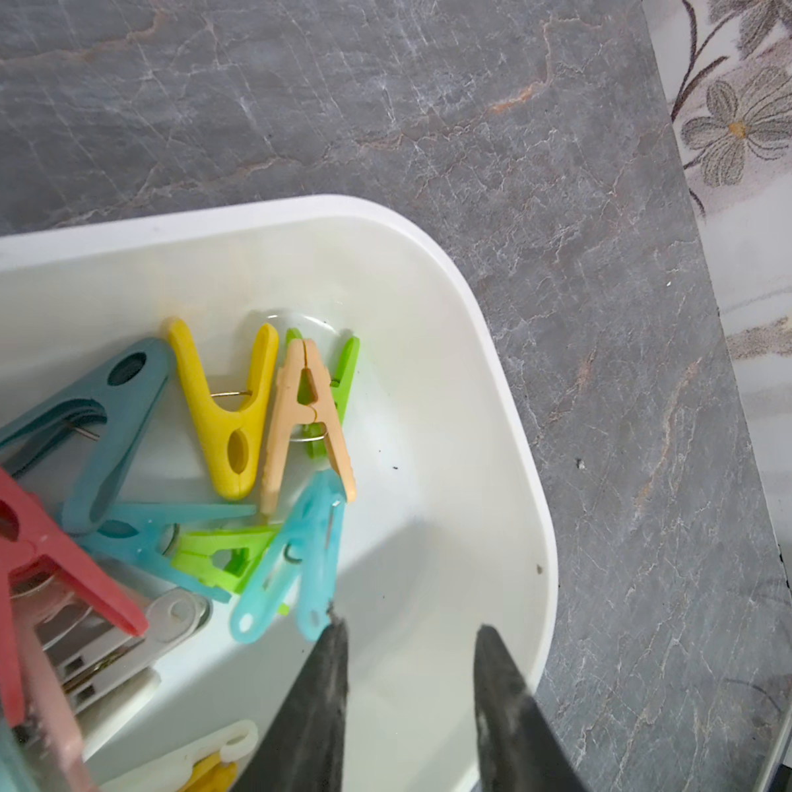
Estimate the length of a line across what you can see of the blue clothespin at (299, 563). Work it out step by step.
Actual size ≈ 2.5 cm
Endpoints: (269, 546), (335, 583)
Size in pixels = sqrt((335 - 269)^2 + (583 - 546)^2) = 76 px
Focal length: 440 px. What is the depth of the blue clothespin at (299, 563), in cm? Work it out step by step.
Depth = focal length * actual size / size in pixels = 440 * 2.5 / 76 = 14.5 cm
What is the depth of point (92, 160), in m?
0.15
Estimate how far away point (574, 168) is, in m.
0.32
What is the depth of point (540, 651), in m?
0.15
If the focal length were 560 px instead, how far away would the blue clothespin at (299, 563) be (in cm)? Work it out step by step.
Depth = focal length * actual size / size in pixels = 560 * 2.5 / 76 = 18.4 cm
